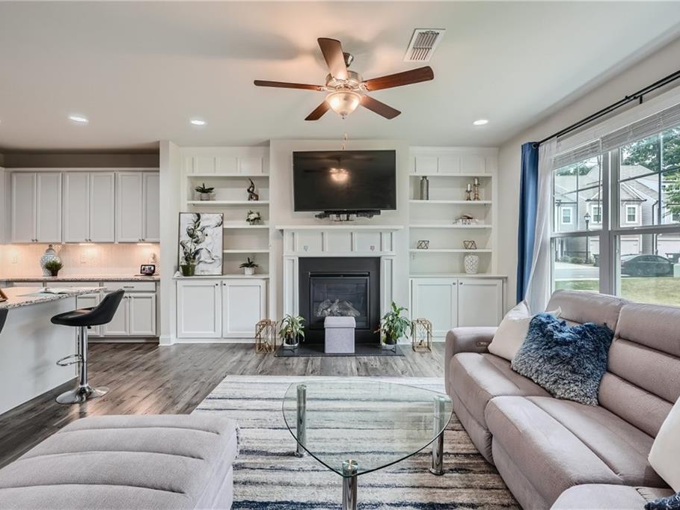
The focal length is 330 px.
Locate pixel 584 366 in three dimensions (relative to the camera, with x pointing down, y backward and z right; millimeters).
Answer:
(602, -1796, 1326)

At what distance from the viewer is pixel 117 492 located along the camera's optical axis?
1.02m

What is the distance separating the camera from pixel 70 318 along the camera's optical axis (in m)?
2.59

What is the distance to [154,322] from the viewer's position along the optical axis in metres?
4.40

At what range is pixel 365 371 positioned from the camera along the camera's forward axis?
3.40m

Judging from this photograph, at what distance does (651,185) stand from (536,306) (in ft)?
5.29

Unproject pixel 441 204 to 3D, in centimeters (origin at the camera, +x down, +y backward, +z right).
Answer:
(-74, -482, 149)

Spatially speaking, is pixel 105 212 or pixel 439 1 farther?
pixel 105 212

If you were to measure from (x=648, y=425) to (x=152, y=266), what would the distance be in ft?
17.3

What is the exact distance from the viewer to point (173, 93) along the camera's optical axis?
114 inches

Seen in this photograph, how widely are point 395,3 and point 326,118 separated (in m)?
1.77

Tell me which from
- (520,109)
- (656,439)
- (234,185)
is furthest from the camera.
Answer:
(234,185)

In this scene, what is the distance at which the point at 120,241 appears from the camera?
459cm

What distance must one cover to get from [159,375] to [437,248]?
3.88m

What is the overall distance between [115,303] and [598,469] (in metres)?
3.32

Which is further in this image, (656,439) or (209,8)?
(209,8)

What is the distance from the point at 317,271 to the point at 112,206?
307 centimetres

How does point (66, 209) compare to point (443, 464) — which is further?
point (66, 209)

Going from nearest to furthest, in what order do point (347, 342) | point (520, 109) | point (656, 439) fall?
point (656, 439) → point (520, 109) → point (347, 342)

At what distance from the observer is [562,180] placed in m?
3.42

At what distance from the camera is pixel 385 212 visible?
445cm

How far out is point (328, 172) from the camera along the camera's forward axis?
4142 mm

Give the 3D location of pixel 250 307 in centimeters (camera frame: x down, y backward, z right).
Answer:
(71, -440, -121)
